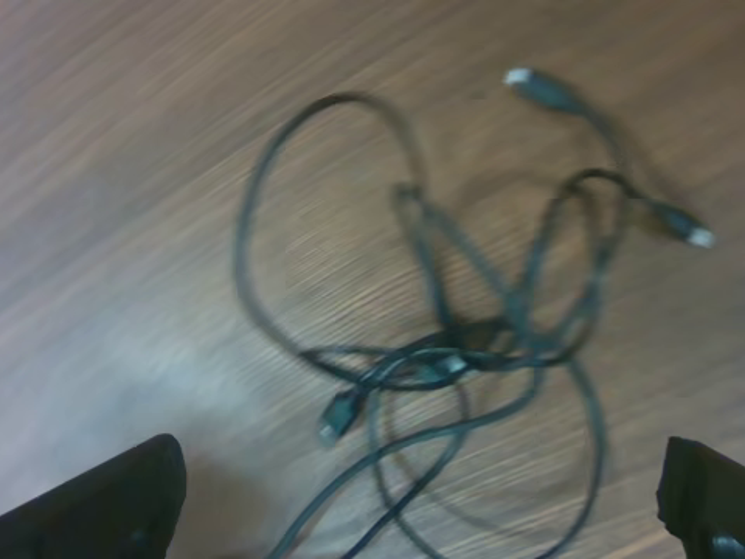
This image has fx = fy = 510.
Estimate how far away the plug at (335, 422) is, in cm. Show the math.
Real size ≈ 3.2 cm
Edge pixels: (323, 441), (358, 389)
Apparent size = √((358 - 323)² + (441 - 389)²) = 63 px
Depth = focal length · real size / apparent size = 510 · 3.2 / 63 = 25.9 cm
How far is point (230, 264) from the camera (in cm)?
27.9
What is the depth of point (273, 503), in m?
0.25
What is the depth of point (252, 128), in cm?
28.8
